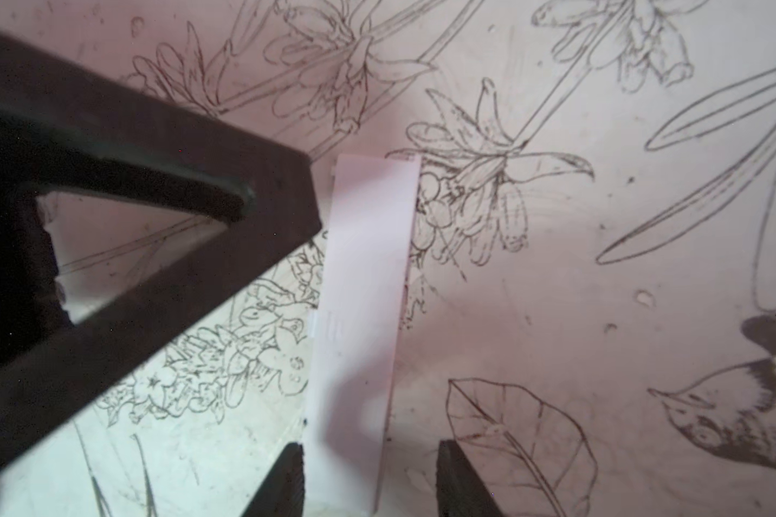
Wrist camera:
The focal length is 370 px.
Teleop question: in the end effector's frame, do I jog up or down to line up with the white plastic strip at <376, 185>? Up.
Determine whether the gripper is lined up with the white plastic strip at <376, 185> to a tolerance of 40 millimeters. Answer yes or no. No.
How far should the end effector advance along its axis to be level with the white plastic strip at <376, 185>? About 4.2 centimeters.
